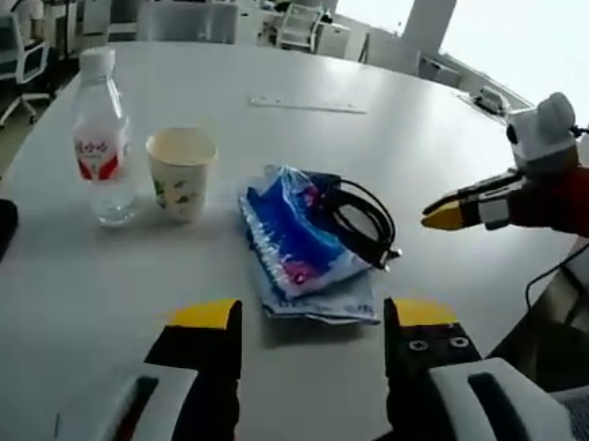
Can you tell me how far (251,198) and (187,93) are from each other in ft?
1.20

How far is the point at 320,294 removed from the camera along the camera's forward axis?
0.837ft

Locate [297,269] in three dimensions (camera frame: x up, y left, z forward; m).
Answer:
(-0.044, -0.003, 0.256)

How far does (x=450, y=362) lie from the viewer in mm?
66

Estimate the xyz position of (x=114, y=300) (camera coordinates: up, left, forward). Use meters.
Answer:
(-0.075, 0.156, 0.206)

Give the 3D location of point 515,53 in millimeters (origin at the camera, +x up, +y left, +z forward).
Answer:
(1435, -1999, 1659)

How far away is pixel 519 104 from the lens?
1766 mm

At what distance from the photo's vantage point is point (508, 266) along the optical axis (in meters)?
0.34

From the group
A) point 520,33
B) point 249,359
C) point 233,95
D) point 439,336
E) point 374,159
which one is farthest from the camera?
point 520,33

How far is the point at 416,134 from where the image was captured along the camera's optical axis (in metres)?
0.64

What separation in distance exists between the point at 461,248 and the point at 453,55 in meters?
2.93

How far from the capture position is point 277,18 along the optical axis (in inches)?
110.13

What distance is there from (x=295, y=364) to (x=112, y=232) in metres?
0.21

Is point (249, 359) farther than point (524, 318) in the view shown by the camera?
No

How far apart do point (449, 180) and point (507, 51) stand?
2491 millimetres

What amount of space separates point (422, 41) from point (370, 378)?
3370 mm

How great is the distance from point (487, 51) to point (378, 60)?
1509 millimetres

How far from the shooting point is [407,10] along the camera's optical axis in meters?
2.59

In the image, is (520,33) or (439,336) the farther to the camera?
(520,33)

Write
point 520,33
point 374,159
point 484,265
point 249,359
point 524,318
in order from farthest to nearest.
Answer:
point 520,33, point 374,159, point 484,265, point 524,318, point 249,359

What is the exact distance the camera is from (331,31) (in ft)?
9.65

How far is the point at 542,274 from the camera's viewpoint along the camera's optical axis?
342mm

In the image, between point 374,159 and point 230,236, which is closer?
point 230,236
